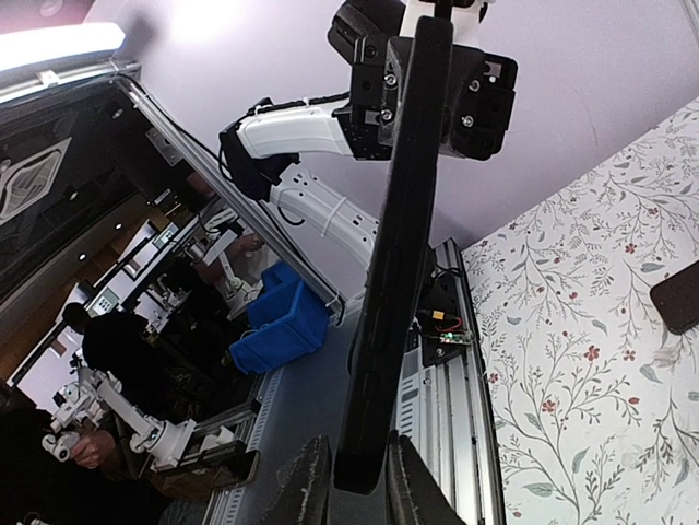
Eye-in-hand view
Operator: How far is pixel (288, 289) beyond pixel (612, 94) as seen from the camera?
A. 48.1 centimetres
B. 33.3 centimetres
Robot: B
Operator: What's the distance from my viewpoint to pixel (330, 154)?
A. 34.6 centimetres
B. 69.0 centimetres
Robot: B
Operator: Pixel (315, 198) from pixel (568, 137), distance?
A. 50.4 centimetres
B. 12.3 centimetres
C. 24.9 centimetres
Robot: A
